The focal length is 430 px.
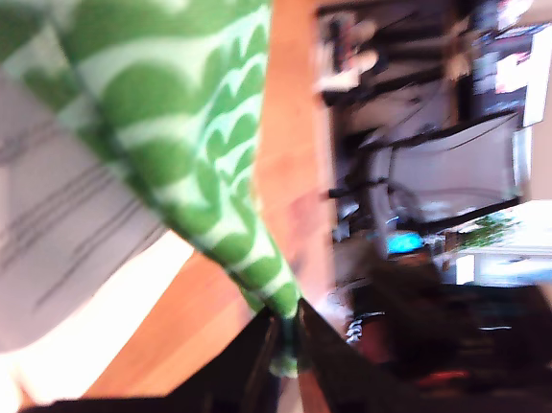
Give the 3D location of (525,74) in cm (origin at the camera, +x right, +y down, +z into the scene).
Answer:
(153.5, -81.4, 271.9)

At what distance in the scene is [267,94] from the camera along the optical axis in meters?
0.36

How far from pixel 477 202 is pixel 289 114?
183.2cm

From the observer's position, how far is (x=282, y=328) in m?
0.12

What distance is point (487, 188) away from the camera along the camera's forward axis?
1961 mm

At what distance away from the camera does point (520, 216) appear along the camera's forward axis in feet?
11.20

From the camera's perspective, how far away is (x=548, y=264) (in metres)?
3.50

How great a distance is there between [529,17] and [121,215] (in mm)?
3214

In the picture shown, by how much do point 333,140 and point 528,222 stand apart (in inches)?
70.69

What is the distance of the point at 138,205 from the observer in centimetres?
22.3

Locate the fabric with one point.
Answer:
[180,126]

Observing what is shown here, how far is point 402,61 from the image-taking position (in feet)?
9.48

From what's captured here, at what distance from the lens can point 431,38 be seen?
2.76m

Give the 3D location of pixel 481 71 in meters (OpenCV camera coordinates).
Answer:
(1.282, -0.844, 2.761)

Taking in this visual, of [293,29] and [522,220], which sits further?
[522,220]

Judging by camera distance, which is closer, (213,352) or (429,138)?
(213,352)

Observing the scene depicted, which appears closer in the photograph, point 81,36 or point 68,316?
point 81,36

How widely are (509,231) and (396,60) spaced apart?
1688mm
